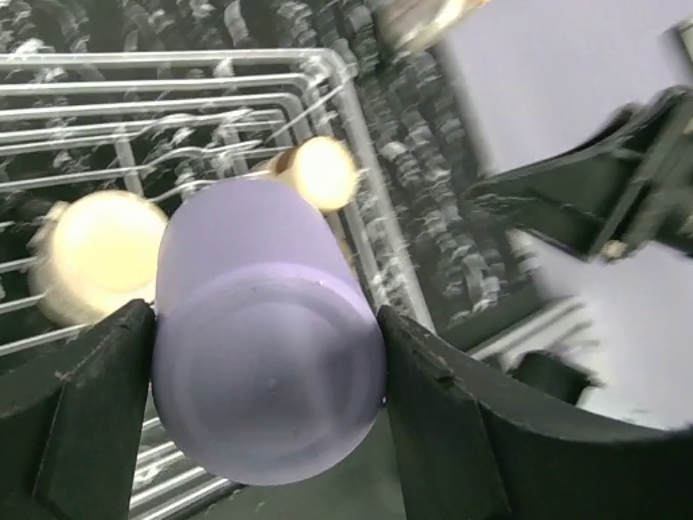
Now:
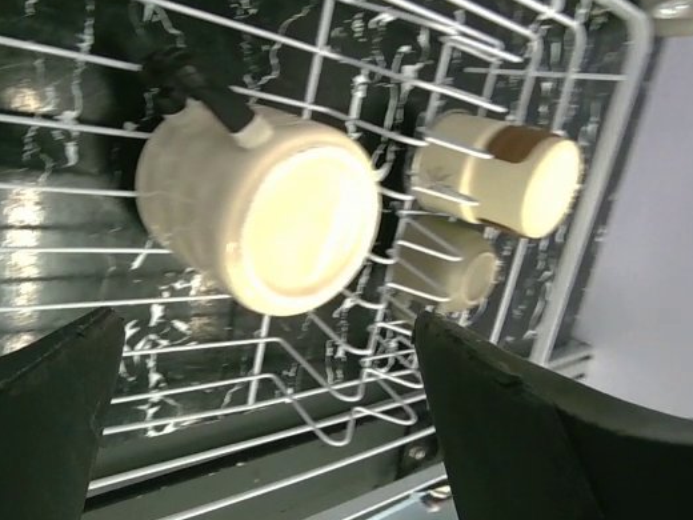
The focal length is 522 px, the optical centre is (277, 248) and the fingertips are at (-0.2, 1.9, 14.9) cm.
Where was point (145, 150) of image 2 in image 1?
[30, 265]
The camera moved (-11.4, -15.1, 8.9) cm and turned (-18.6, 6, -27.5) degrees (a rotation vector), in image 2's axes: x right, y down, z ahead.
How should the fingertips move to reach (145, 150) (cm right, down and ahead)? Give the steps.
Same point in image 1: (30, 265)
Lens distortion: small
Without the rotation = (30, 265) rotated by (18.6, -6, 27.5) degrees = (3, -58)
Shift in y = -58 - 150 = -208 px
Pixels from centre = -58 - 248 = -306 px
Depth = (focal length * move down - pixels from centre * move ahead) / shift = (522 * (-15.1) - (-306) * 8.9) / (-208) = (-7882.2 - (-2723.4)) / (-208) = -5158.8 / (-208) = 24.8 cm
Right of the camera = (x - centre x) * depth / focal length = (145 - 277) * 24.8 / 522 = -6.3 cm
Down from the camera = (y - centre y) * depth / focal length = (150 - 248) * 24.8 / 522 = -4.7 cm
Offset = (right, down, depth) - fingertips = (-6.3, -4.7, 24.8) - (-0.2, 1.9, 14.9) = (-6.1, -6.6, 9.9) cm
Between the fingers? no
